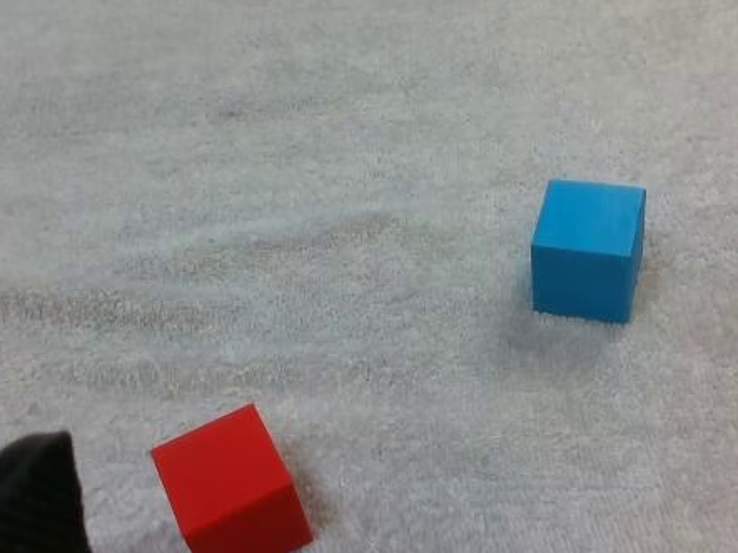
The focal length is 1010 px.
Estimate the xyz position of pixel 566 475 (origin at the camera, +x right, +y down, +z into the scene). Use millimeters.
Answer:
(71, 72, 367)

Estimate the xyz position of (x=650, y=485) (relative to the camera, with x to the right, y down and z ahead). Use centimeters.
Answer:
(10.0, 7.4, 35.9)

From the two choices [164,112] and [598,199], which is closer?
[598,199]

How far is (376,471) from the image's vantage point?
14.88 inches

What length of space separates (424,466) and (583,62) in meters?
0.260

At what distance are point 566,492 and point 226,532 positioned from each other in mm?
120

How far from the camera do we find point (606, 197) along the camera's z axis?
15.99 inches

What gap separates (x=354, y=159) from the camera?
1.659 ft

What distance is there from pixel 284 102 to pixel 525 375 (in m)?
0.224

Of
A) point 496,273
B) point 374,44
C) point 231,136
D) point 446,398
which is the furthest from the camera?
point 374,44

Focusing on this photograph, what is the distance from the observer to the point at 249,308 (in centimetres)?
44.5

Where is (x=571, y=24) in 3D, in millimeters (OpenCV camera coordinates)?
(112, -140, 562)

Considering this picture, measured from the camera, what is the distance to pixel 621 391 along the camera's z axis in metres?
0.388

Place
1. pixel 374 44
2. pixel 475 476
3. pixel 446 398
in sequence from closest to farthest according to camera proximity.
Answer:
pixel 475 476, pixel 446 398, pixel 374 44

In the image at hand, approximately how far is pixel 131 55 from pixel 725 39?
33.1cm

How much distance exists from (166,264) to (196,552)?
0.169 m

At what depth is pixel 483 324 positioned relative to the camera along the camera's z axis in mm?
420

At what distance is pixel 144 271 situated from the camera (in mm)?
470

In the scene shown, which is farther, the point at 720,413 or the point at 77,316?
the point at 77,316

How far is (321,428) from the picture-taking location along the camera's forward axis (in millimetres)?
395

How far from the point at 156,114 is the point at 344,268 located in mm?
166

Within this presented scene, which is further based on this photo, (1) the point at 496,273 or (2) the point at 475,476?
(1) the point at 496,273

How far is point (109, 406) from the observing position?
41.7 centimetres
